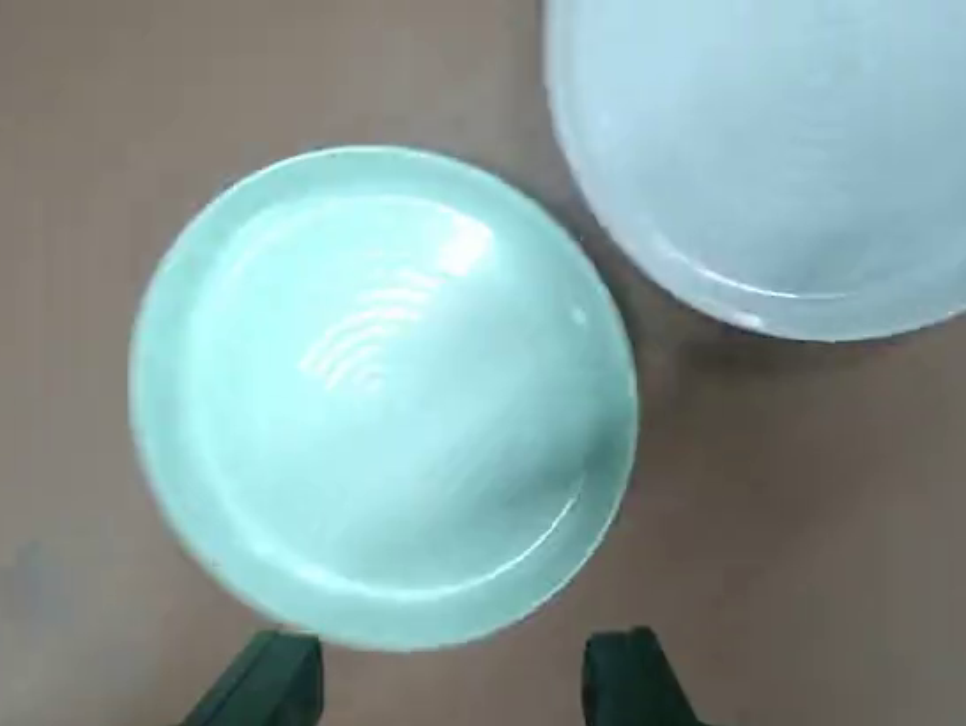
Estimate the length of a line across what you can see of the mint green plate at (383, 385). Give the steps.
Actual span ≈ 18.7 cm
Edges: (138, 315), (627, 478)
Span in the image = √((627 - 138)² + (478 - 315)²) = 515 px
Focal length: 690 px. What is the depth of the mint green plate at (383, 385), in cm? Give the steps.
Distance = focal length × actual span / span in the image = 690 × 18.7 / 515 = 25.1 cm
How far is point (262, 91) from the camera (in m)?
0.243
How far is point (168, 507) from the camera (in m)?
0.264
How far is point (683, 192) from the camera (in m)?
0.233
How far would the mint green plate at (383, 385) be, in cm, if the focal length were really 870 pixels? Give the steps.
Distance = focal length × actual span / span in the image = 870 × 18.7 / 515 = 31.6 cm
